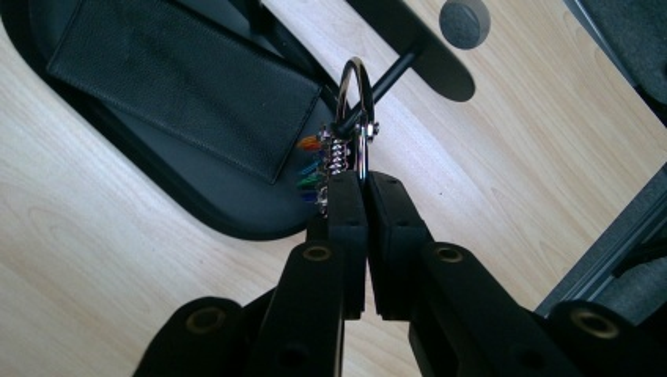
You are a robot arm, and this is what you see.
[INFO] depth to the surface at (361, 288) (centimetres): 8
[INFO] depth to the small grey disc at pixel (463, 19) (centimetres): 31
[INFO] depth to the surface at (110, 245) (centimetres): 28
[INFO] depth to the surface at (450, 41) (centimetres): 31
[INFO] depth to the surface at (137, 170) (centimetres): 28
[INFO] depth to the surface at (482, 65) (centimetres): 32
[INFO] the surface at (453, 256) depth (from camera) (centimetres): 7
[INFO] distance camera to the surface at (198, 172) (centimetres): 29
